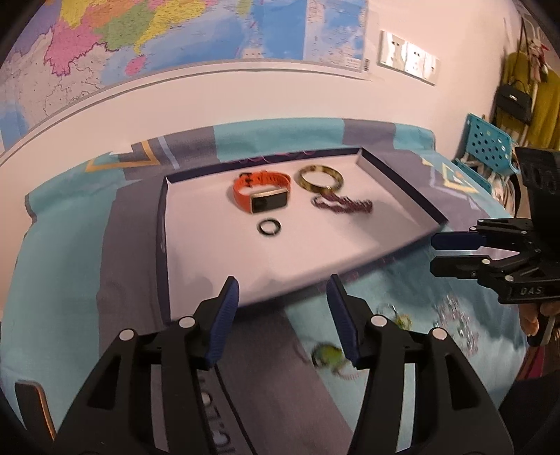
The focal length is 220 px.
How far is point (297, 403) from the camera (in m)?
0.11
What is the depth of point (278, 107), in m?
0.35
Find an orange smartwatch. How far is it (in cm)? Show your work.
Position in the image: (263, 201)
Edge pixels: (233, 194), (289, 188)
Apparent size = √((289 − 233)² + (194 − 188)²) = 56 px
Physical size ≈ 6.1 cm
Depth = focal length × physical size ÷ apparent size = 220 × 6.1 ÷ 56 = 24.0 cm
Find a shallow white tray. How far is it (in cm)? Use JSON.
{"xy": [214, 240], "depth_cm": 20.2}
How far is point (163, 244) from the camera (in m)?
0.17
